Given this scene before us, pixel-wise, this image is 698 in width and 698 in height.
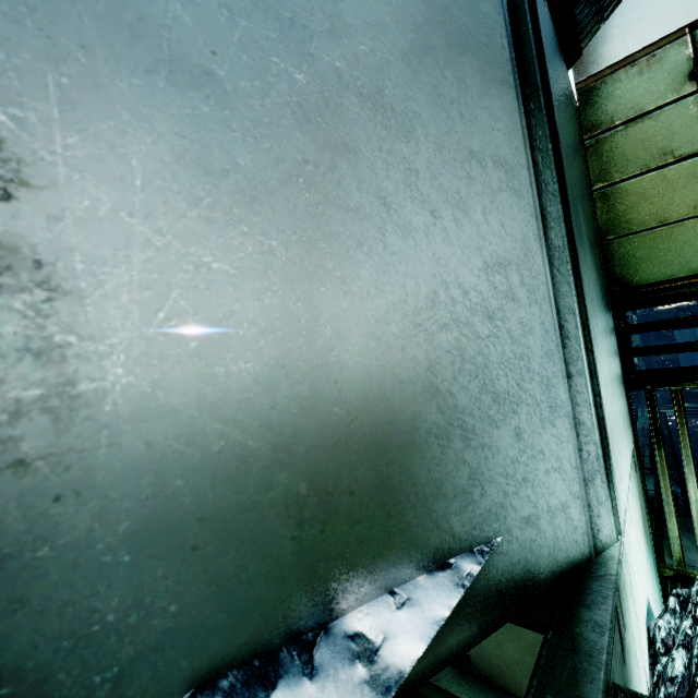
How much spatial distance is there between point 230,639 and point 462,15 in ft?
6.31

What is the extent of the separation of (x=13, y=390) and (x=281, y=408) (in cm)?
44

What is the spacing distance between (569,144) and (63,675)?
2643 millimetres

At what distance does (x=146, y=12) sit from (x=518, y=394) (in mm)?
1355

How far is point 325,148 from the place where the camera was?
0.89 metres

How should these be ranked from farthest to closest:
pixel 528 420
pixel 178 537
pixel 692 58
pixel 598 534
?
1. pixel 692 58
2. pixel 598 534
3. pixel 528 420
4. pixel 178 537

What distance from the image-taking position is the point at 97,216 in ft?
2.07

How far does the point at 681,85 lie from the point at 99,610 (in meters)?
4.13

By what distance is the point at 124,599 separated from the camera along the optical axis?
589mm

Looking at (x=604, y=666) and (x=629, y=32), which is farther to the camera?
(x=629, y=32)

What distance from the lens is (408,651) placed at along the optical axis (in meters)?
0.67

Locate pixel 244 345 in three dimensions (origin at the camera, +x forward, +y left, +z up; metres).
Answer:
(0.73, 0.22, 0.01)

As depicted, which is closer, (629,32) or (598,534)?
(598,534)

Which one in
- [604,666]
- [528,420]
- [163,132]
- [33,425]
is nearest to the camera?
[33,425]

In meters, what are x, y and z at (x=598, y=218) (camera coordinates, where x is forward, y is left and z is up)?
(2.85, -2.04, 1.07)

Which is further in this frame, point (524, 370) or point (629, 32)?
point (629, 32)

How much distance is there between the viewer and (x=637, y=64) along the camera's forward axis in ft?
8.73

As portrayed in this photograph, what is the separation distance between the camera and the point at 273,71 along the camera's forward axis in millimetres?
839

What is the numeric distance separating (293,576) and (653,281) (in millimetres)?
3245

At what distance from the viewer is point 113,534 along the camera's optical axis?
59 centimetres

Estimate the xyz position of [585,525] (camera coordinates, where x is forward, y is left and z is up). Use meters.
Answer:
(1.25, -0.85, -0.63)

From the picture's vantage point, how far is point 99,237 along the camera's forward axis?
0.63 m

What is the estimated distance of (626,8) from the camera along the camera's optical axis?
8.83ft
